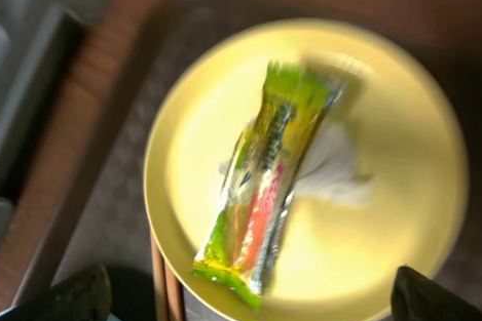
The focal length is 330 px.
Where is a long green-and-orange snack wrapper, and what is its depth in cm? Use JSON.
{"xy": [271, 145], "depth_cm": 18.0}
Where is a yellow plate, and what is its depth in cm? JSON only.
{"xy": [348, 243], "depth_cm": 20.0}
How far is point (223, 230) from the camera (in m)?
0.191
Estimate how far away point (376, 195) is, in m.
0.201
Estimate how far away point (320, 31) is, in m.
0.201
